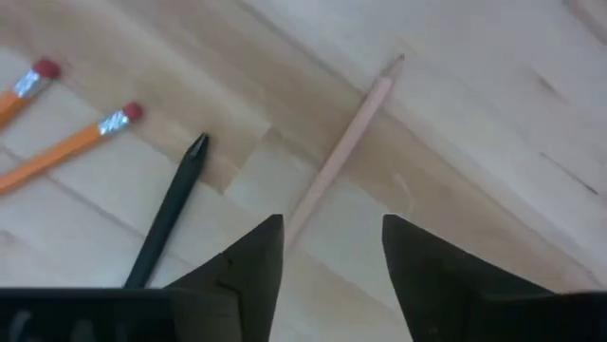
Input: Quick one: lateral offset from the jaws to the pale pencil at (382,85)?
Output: 2.5 centimetres right
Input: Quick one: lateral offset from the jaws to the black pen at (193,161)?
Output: 6.3 centimetres left
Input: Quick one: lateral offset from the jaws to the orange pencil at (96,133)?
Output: 10.9 centimetres left
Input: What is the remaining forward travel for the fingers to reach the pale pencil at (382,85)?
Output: 4.8 centimetres
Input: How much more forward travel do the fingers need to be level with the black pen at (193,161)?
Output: 4.1 centimetres
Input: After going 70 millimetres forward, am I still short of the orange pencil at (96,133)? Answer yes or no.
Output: No
